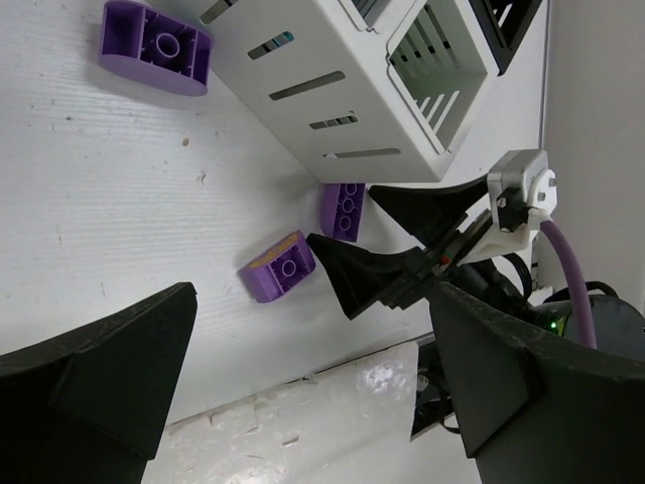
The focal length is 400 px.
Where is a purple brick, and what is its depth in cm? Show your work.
Position in the image: (341, 209)
Edge pixels: (322, 207), (361, 213)
Size in pixels = sqrt((361 - 322)^2 + (213 - 207)^2) = 39 px
True size: about 3.7 cm
Distance = focal length * true size / size in pixels = 400 * 3.7 / 39 = 37.9 cm
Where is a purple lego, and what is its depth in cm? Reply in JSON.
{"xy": [148, 47], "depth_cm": 22.5}
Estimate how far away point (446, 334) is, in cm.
13.0
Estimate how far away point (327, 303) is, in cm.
37.8
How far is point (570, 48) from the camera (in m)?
0.649
